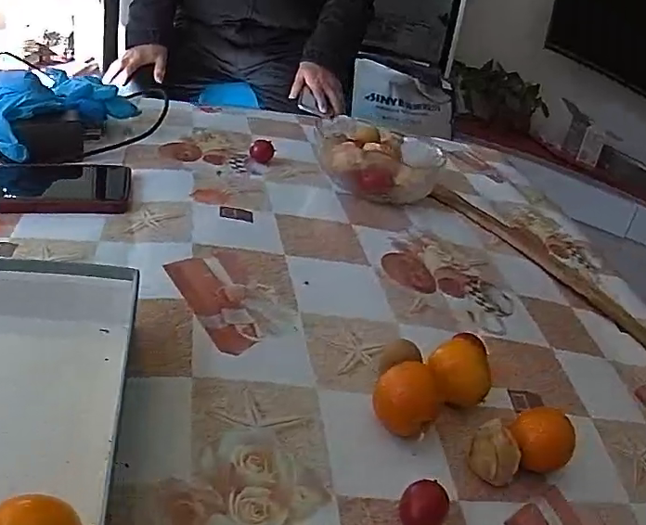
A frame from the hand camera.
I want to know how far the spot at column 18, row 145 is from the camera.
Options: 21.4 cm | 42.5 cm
42.5 cm
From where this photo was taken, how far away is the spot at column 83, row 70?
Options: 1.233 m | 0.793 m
1.233 m
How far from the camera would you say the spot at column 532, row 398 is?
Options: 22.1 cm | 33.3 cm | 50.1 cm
33.3 cm
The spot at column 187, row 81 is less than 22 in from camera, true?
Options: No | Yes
No
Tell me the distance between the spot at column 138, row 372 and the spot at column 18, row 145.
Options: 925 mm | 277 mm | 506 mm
277 mm
